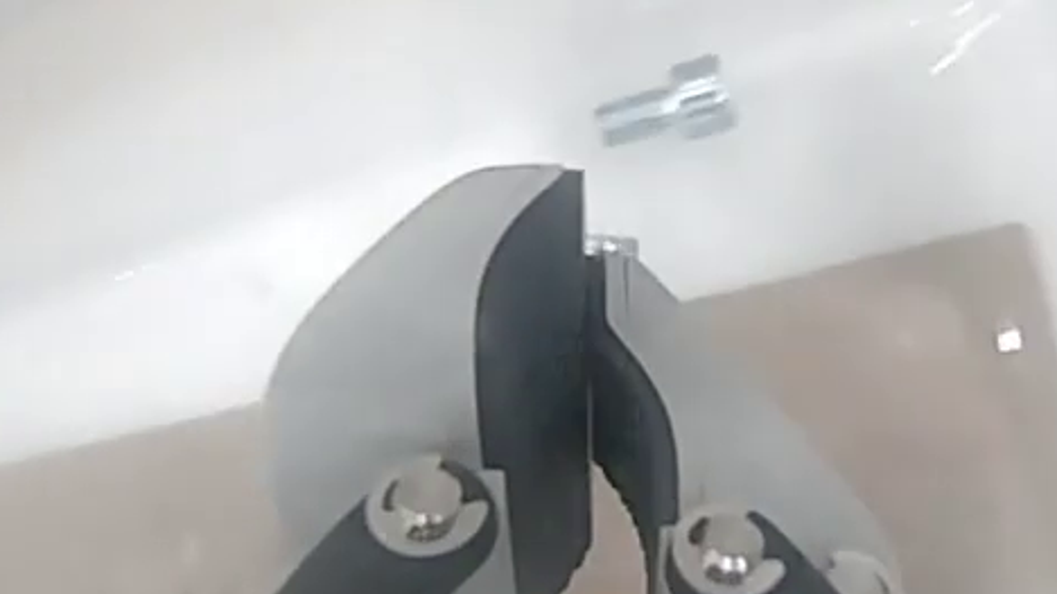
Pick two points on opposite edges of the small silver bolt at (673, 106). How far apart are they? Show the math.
Real size ≈ 2.3 cm
Opposite edges: (599, 131), (728, 88)
Size in the image = sqrt((728 - 599)^2 + (131 - 88)^2) = 136 px
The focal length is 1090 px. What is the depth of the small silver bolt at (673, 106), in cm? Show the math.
Depth = focal length * real size / size in the image = 1090 * 2.3 / 136 = 18.4 cm
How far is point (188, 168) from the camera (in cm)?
18.2
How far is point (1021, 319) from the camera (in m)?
0.18
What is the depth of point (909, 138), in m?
0.18
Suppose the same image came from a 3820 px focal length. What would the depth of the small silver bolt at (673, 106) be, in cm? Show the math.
Depth = focal length * real size / size in the image = 3820 * 2.3 / 136 = 64.6 cm
